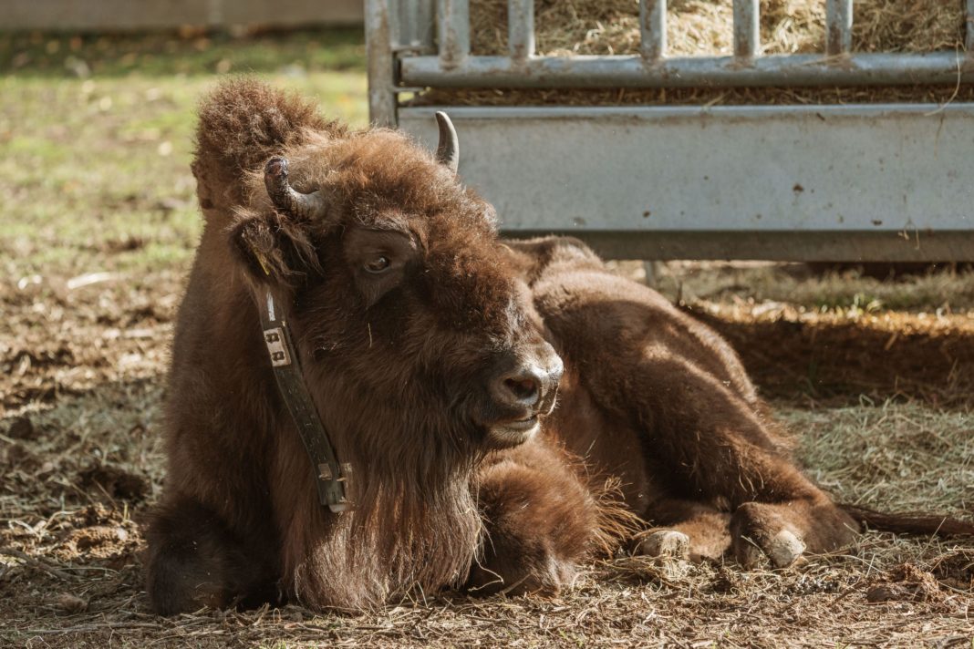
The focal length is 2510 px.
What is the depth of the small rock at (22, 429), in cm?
1300.8
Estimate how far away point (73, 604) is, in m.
8.875
